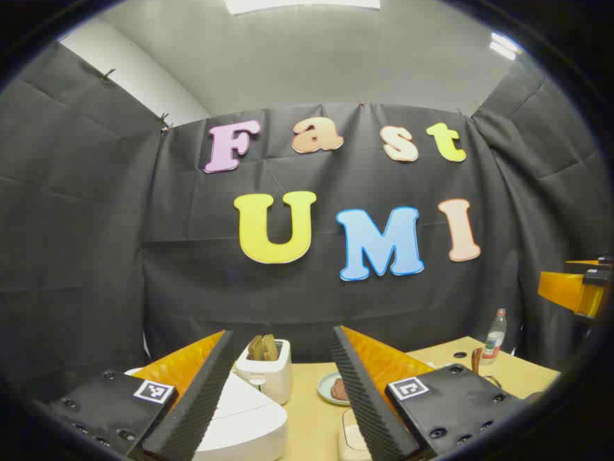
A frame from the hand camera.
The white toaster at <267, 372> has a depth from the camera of 17.7 in.
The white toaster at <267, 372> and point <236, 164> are 40.3 in apart.
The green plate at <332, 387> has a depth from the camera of 20.7 in.
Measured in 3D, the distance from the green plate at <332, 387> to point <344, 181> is 35.7 in.
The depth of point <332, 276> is 34.2 in.
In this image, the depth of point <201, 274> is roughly 35.5 in.
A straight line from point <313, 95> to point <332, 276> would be 94.2 in long.
